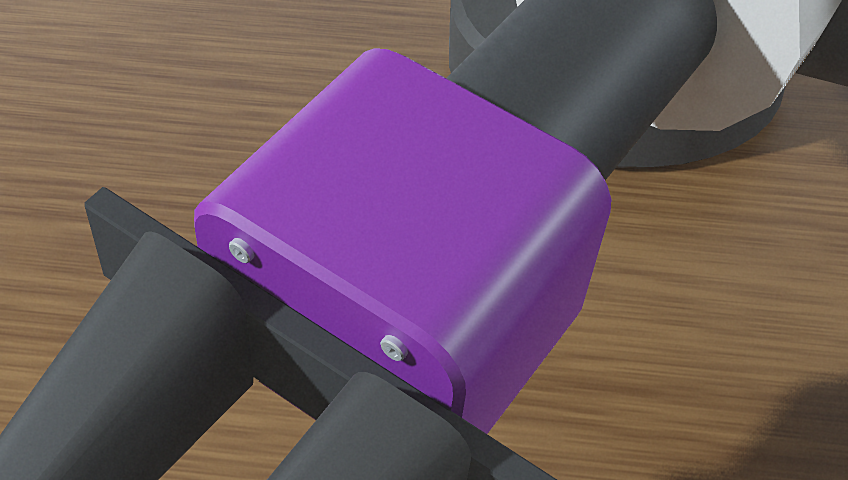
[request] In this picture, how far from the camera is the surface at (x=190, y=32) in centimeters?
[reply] The photo places the surface at (x=190, y=32) at a depth of 50.9 centimeters.
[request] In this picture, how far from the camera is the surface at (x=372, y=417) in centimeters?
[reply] The photo places the surface at (x=372, y=417) at a depth of 19.7 centimeters.
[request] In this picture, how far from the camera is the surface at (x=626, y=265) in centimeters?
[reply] The photo places the surface at (x=626, y=265) at a depth of 40.7 centimeters.
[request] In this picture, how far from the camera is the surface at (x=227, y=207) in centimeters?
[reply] The photo places the surface at (x=227, y=207) at a depth of 21.0 centimeters.
